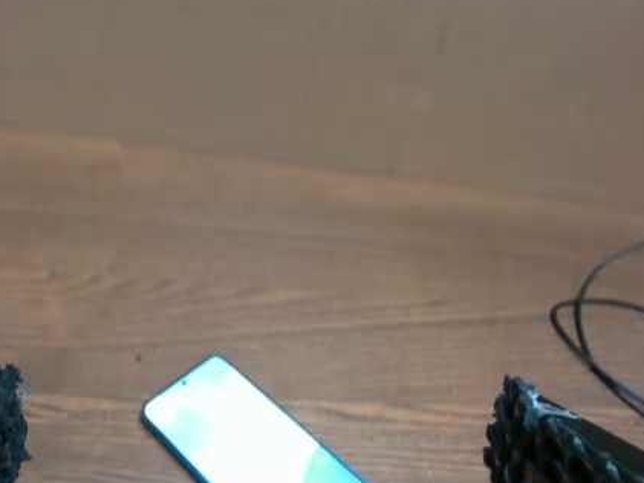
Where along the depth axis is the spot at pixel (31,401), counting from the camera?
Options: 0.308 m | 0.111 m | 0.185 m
0.308 m
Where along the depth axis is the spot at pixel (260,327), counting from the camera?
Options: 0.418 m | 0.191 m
0.418 m
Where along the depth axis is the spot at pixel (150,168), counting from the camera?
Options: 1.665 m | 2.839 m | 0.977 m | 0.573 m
0.573 m
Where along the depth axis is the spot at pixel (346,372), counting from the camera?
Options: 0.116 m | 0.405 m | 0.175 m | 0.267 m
0.405 m
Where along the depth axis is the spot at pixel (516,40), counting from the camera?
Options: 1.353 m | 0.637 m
0.637 m
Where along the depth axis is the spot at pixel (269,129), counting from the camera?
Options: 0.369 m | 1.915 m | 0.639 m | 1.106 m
0.639 m
